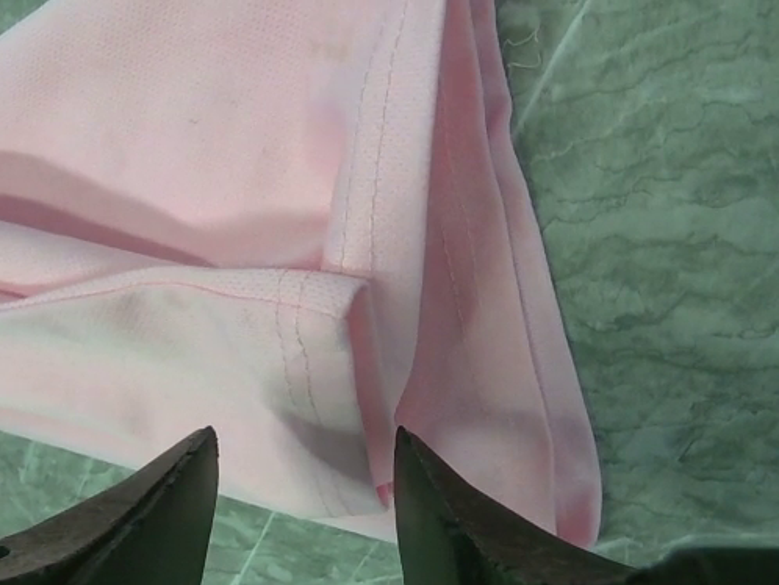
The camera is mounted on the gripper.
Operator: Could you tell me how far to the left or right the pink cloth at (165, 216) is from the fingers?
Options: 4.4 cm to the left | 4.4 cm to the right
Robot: 4.4 cm to the left
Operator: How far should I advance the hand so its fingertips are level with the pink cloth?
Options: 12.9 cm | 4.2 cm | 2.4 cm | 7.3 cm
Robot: 7.3 cm
